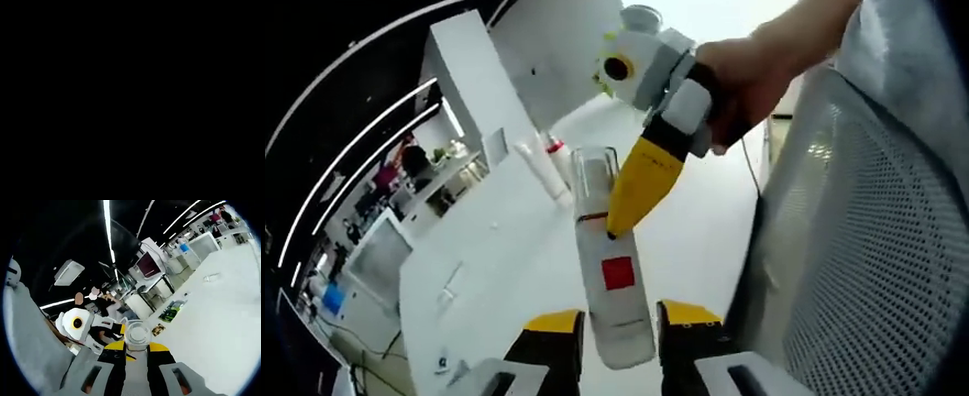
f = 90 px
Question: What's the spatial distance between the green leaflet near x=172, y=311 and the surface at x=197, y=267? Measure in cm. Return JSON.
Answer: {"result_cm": 282}

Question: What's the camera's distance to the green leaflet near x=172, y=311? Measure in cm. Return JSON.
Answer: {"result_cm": 41}

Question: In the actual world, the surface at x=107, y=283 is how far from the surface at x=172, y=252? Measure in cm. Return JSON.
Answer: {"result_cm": 391}

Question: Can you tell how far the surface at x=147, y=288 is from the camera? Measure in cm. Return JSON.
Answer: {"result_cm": 66}

